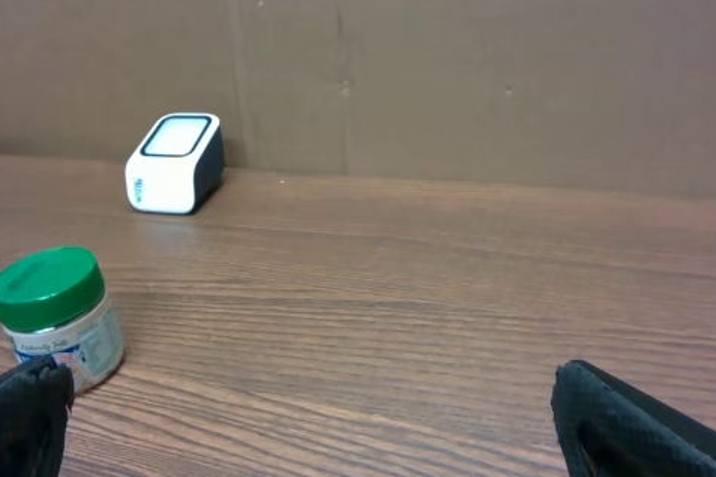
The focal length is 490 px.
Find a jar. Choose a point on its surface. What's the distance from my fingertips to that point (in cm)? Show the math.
Where the fingertips would meet: at (320, 383), depth: about 9.5 cm
Jar: at (50, 299), depth: about 29.8 cm
Forward = object depth - fingertip depth = 29.8 - 9.5 = 20.3 cm
Right of the fingertips: about -16.6 cm
Down from the fingertips: about 2.3 cm
Straight-line distance = sqrt(forward^2 + right^2 + down^2) = sqrt(20.3^2 + (-16.6)^2 + 2.3^2) = 26.3 cm
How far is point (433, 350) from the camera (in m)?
0.353
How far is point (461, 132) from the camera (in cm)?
58.8
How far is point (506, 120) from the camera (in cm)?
56.6
